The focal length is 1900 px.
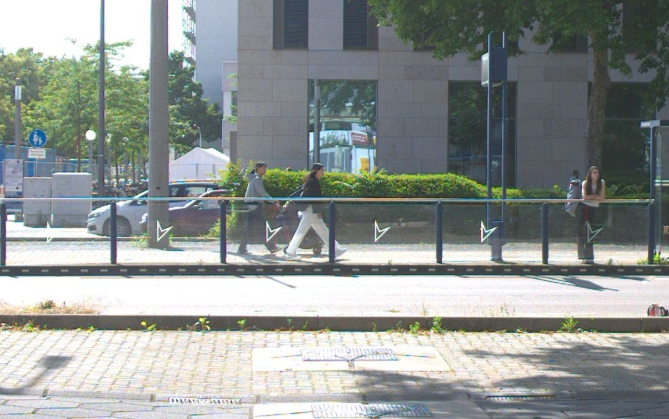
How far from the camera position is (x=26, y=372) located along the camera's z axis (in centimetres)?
1461

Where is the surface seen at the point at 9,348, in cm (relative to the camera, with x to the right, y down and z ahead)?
(-274, 116, 1611)

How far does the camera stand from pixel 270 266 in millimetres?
31059

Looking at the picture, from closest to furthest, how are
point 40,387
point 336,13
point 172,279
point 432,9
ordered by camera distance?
point 40,387 → point 172,279 → point 432,9 → point 336,13

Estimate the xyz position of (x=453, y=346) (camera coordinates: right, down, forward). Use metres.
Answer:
(1.04, 1.19, 16.59)

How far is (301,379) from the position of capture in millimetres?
14556

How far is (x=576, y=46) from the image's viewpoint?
181 feet

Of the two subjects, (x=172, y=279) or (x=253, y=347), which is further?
(x=172, y=279)

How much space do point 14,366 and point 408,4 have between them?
44308 millimetres

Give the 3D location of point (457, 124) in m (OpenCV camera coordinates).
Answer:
(4.41, -3.01, 67.99)

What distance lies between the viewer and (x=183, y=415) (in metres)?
12.7

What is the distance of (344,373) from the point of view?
14797 millimetres

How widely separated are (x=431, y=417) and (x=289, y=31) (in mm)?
55999

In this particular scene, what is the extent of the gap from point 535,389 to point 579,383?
536 millimetres

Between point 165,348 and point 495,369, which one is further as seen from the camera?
point 165,348

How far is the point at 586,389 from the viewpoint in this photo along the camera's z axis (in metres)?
14.0

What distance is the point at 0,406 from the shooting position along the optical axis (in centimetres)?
1279

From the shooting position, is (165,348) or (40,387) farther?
(165,348)

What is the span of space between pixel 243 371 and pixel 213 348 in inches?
55.4

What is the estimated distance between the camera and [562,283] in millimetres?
29532

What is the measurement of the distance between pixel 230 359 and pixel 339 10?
173 feet

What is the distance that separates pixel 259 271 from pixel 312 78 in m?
37.4

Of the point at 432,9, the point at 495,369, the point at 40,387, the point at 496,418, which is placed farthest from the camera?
the point at 432,9
